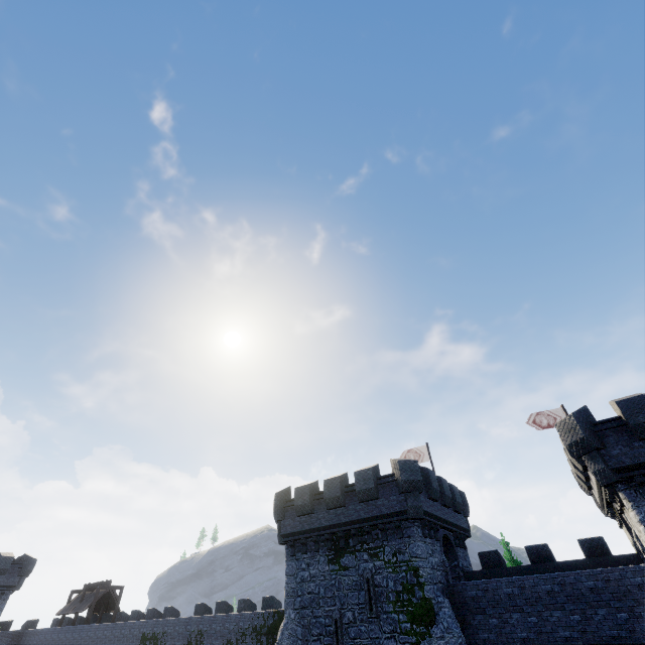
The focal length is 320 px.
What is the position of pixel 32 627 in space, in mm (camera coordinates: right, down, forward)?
(-38689, 40708, 43062)

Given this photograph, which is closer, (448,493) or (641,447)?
(641,447)

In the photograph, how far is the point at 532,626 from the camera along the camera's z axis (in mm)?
15938

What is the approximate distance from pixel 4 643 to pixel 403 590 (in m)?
52.1

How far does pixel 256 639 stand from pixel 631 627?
2229 centimetres

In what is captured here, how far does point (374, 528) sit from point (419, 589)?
3.73 metres

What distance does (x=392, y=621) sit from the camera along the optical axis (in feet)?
55.7

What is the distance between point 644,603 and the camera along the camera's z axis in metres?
14.4

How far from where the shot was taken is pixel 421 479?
1975cm

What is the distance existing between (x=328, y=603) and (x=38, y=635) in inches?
1666

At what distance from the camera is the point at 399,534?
1881 centimetres

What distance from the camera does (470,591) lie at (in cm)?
1795

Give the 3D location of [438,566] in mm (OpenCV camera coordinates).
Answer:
(6835, 14351, 18938)

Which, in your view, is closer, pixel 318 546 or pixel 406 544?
pixel 406 544

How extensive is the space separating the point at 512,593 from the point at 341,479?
1070 cm

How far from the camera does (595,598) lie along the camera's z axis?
1528 centimetres

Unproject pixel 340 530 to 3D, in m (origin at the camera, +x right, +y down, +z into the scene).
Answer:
(1.13, 13.34, 20.67)

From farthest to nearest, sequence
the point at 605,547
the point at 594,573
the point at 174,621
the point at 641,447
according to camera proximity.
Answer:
the point at 174,621, the point at 605,547, the point at 594,573, the point at 641,447

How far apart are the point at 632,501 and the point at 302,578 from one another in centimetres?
1851

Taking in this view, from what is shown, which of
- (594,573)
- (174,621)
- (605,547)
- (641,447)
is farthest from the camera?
(174,621)

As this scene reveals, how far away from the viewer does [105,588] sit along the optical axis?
123 ft

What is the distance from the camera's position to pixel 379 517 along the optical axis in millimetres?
19688

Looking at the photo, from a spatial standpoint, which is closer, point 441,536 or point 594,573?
point 594,573
